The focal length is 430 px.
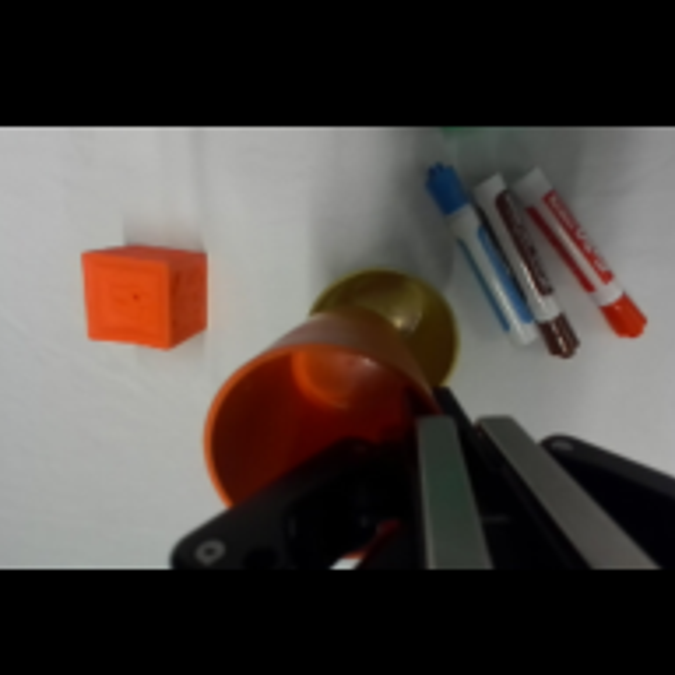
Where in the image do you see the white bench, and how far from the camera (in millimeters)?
(40, 448), 373 millimeters

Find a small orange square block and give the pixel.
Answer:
[145, 297]

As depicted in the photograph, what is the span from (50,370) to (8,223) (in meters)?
0.115

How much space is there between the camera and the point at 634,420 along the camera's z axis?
290 mm

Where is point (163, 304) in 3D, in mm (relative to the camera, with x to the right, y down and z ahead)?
(-107, -20, 264)

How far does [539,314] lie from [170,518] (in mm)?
344

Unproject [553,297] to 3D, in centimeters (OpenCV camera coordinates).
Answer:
(13.6, -2.5, 26.5)

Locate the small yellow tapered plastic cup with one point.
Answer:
(399, 314)

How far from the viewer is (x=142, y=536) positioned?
0.384 meters

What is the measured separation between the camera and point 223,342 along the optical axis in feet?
1.052

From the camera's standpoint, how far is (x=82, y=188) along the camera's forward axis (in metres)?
0.305

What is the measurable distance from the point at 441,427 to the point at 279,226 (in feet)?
0.712

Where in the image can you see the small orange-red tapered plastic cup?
[304,427]

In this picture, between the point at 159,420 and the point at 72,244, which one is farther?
the point at 159,420

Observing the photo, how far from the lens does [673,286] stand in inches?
10.43

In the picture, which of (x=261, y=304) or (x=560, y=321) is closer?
(x=560, y=321)

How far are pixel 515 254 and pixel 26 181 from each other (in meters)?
0.337

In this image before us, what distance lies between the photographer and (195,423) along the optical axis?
1.128ft

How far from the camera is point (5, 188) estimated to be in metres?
0.313

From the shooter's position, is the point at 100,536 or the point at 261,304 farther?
the point at 100,536

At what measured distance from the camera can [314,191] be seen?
28.2 centimetres
